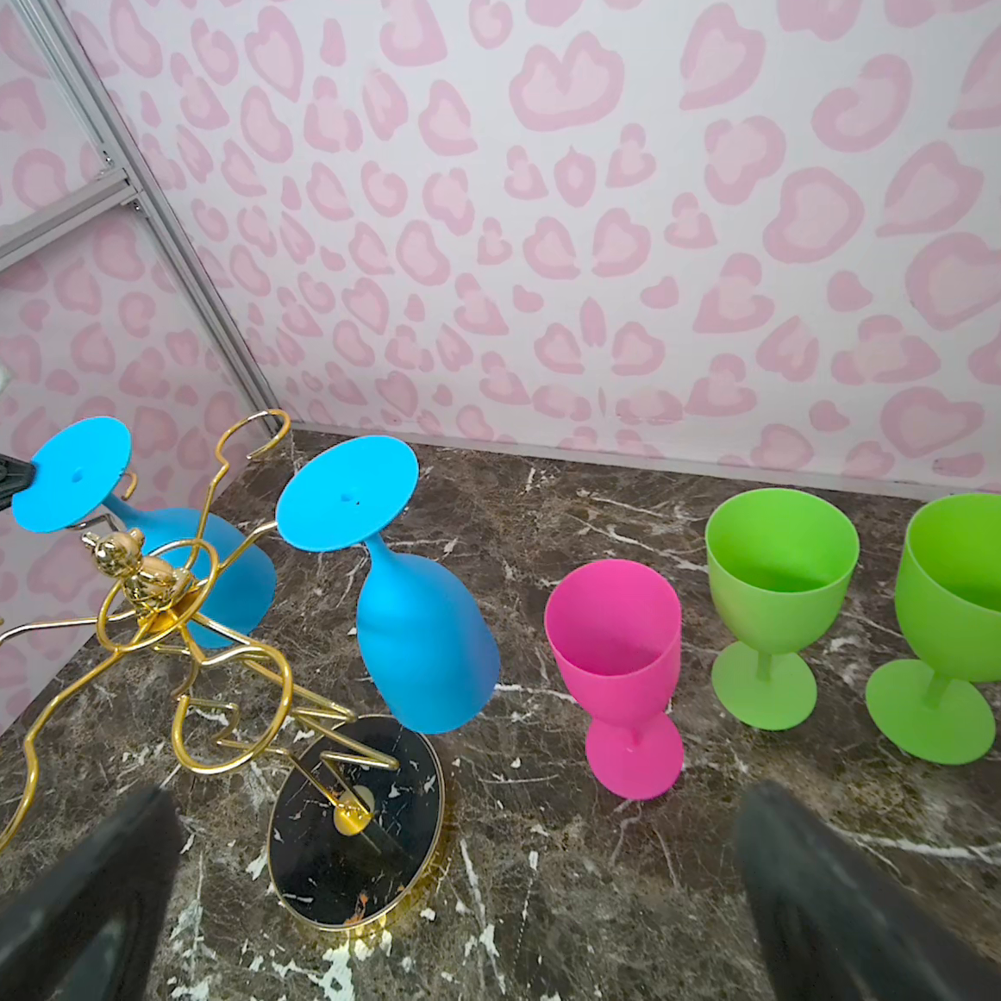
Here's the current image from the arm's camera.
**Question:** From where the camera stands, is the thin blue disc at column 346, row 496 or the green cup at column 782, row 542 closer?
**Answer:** thin blue disc

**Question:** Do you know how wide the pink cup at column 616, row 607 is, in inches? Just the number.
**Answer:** 2.6

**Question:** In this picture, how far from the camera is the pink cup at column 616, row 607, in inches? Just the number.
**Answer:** 15.6

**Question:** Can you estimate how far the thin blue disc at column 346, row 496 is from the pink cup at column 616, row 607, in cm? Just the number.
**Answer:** 20.8

